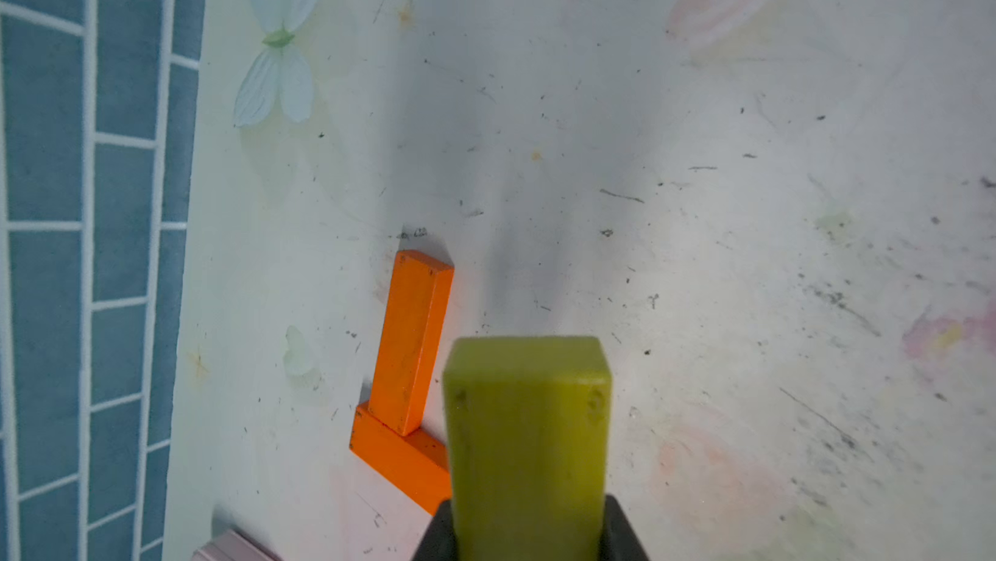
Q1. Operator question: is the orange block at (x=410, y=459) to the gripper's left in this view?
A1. Yes.

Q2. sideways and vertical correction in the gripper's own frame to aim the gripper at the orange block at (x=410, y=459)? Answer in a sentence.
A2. Go 6.0 centimeters to the left and 9.4 centimeters down.

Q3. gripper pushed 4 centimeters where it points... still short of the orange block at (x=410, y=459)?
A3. Yes.

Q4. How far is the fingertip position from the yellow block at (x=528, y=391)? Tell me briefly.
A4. 4.2 centimeters from the fingertips.

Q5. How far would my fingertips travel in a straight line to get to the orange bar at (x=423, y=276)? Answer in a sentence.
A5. That's about 13.2 centimeters.

